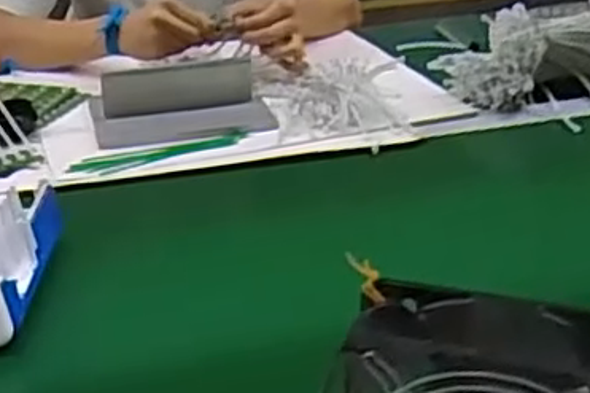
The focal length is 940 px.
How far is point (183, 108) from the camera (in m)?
1.069
